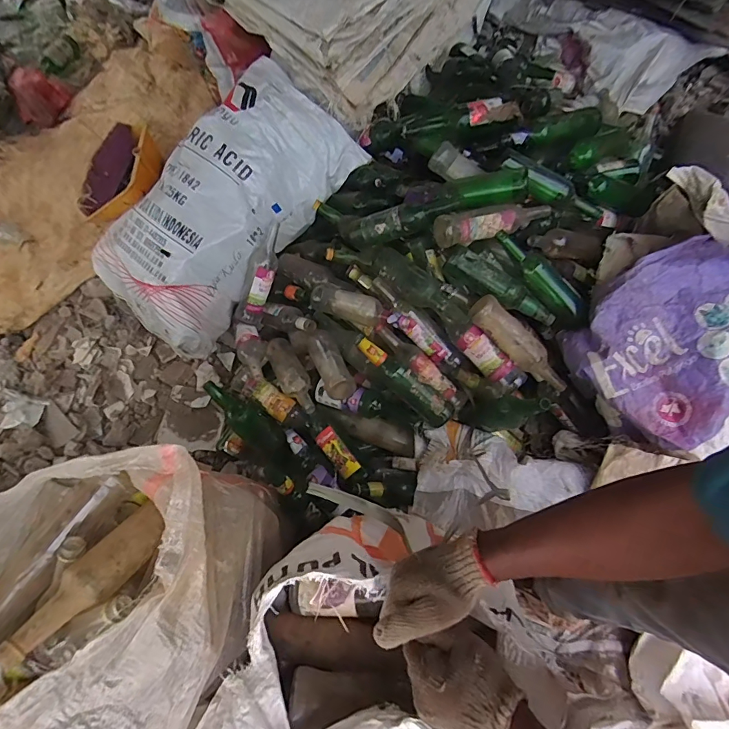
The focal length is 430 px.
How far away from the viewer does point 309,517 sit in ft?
3.210

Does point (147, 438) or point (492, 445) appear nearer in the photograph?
point (492, 445)

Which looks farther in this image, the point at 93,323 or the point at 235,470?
the point at 93,323

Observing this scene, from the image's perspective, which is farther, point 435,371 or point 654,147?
point 654,147

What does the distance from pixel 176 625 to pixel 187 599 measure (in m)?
0.028

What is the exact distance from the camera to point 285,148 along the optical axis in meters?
1.082

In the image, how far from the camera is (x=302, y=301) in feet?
3.728

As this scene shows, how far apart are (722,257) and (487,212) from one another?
46.9 centimetres

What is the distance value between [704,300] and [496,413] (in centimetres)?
46.8

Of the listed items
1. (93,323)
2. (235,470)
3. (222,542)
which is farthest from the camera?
(93,323)

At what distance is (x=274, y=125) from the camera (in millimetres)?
1059

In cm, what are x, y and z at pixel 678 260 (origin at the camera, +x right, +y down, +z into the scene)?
(63.3, -20.9, 86.9)

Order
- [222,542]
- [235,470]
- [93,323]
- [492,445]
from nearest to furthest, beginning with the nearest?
1. [222,542]
2. [492,445]
3. [235,470]
4. [93,323]

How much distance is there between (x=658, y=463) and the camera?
853 mm

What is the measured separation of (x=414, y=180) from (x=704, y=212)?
0.635 metres

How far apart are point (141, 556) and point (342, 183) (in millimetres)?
984

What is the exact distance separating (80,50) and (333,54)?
3.671 ft

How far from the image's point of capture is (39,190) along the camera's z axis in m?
1.327

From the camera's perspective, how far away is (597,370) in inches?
34.76

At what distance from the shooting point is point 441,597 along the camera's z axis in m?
0.438

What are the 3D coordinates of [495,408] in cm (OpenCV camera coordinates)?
(30.8, 10.3, 101.5)

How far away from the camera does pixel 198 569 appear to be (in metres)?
0.501

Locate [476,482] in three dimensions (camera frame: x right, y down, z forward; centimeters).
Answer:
(24.3, 25.5, 93.3)
